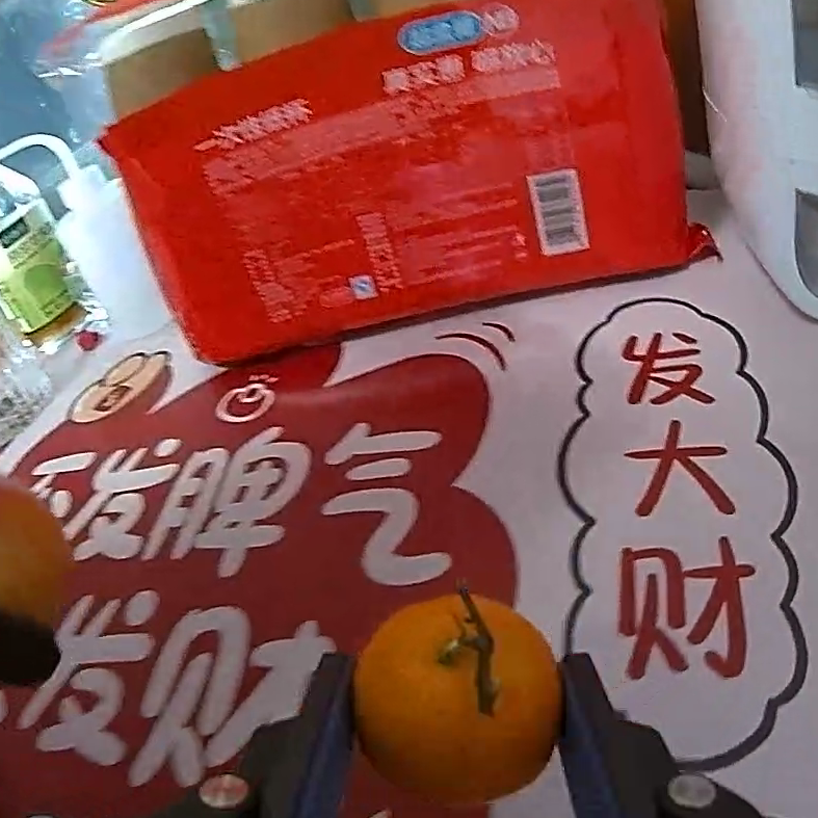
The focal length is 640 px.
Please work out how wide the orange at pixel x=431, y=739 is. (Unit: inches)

1.4

